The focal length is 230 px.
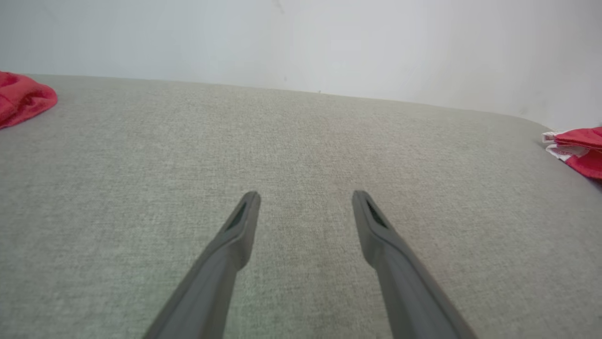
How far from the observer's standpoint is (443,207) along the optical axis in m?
0.17

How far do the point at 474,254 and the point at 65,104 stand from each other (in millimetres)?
337

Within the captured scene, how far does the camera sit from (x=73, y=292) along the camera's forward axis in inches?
3.52

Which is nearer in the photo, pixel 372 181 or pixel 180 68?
pixel 372 181

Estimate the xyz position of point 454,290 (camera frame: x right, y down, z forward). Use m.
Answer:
(0.081, 0.067, 0.120)

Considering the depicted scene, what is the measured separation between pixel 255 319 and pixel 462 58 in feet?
2.54

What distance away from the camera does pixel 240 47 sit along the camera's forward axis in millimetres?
501

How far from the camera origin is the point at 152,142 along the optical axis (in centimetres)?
16.8

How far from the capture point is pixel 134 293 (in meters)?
0.09

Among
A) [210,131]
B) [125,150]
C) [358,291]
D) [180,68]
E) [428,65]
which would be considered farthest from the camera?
[428,65]

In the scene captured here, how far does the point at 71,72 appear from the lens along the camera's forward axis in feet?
1.53

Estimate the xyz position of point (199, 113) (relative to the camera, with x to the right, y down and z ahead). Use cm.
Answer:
(-9.2, -4.4, 21.3)

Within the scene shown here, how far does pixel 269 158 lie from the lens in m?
0.17

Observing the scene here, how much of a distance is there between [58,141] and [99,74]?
1.472 ft

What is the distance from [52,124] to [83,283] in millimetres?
149

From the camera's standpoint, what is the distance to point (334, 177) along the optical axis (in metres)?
0.17

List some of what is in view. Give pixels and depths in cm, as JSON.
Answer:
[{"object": "pale wall", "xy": [329, 43], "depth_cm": 53.2}]

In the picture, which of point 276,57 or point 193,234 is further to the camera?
point 276,57
